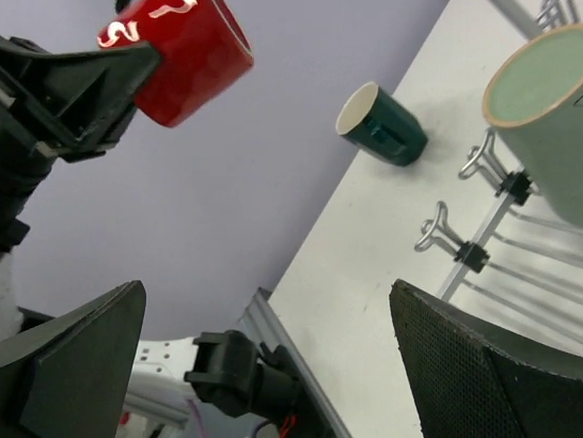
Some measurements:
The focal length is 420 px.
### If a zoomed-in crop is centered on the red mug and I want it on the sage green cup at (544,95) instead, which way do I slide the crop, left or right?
right

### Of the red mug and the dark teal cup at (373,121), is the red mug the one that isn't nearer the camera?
no

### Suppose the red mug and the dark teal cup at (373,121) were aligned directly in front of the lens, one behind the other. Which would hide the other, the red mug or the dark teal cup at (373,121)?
the red mug

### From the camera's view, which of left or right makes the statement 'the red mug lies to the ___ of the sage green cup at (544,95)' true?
left

